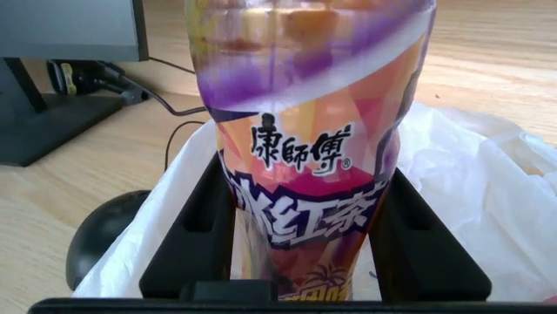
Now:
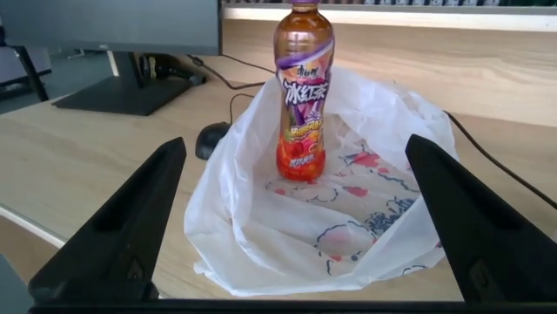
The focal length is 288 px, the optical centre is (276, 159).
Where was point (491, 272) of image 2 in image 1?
on the gripper
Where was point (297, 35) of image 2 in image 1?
out of view
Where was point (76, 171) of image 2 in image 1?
out of view
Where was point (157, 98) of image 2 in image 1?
[56, 132]
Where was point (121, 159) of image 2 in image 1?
out of view
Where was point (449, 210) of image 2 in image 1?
on the gripper
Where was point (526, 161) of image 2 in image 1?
out of view
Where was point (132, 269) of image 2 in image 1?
on the gripper
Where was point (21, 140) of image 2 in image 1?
out of view
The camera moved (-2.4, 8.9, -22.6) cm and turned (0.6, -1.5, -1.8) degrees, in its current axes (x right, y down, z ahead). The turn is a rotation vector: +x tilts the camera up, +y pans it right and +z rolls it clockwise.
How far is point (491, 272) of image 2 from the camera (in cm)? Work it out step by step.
In image 1: it moves with the camera, so can't triangulate
Depth by eye: about 7.3 cm
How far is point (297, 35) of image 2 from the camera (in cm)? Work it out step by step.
In image 1: out of view, so can't triangulate
Depth by eye: about 28.1 cm
